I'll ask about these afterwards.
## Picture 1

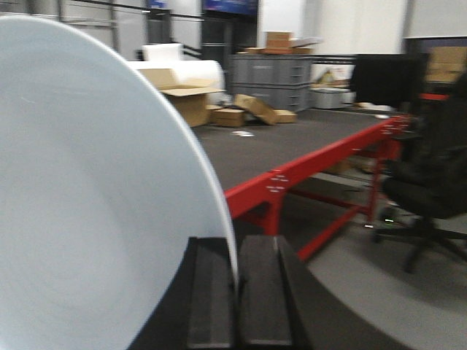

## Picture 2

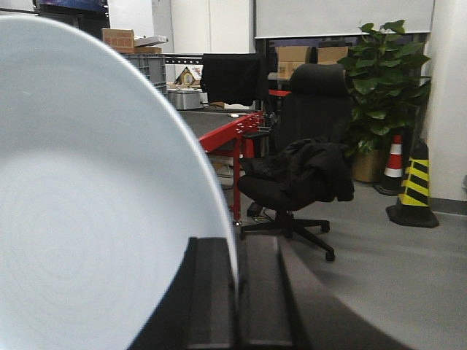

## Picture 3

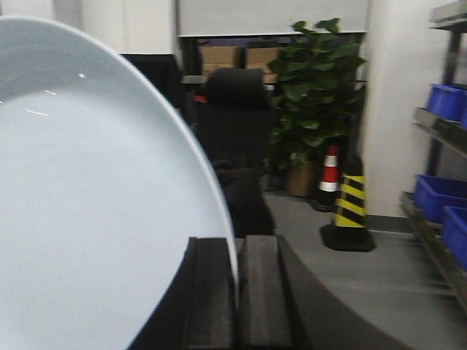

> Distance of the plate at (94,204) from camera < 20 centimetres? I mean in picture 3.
Yes.
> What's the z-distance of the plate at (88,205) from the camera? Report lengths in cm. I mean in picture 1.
Depth: 16.0 centimetres.
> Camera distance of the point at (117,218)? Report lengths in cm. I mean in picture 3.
The camera is 15.2 centimetres from the point at (117,218).
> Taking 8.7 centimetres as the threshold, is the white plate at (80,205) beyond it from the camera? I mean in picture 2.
Yes.
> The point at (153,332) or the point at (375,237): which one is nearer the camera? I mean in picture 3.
the point at (153,332)
